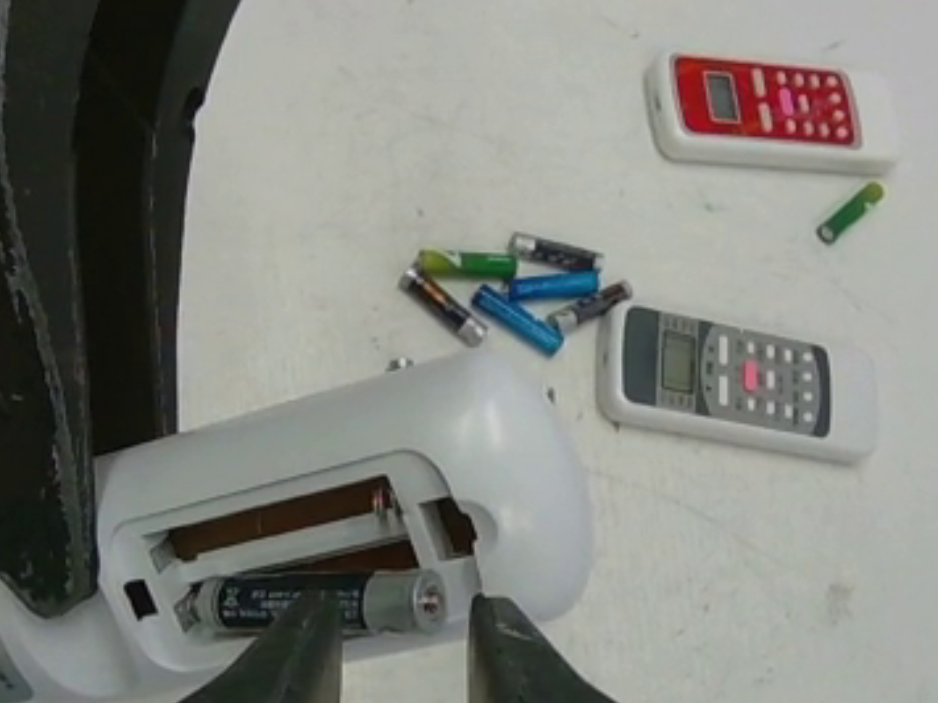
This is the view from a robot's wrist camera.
Query: Depth to the white remote control seen at <704, 377>, please. No need to be exact.
Result: 0.45 m
Query: What is the distance between the white remote control seen at <704, 377> and the green battery seen at <852, 211>, measured point to point? No need to be exact.
Result: 0.14 m
Query: Test: the white remote control seen at <704, 377> width greater than 0.022 m? Return a boolean.
Result: true
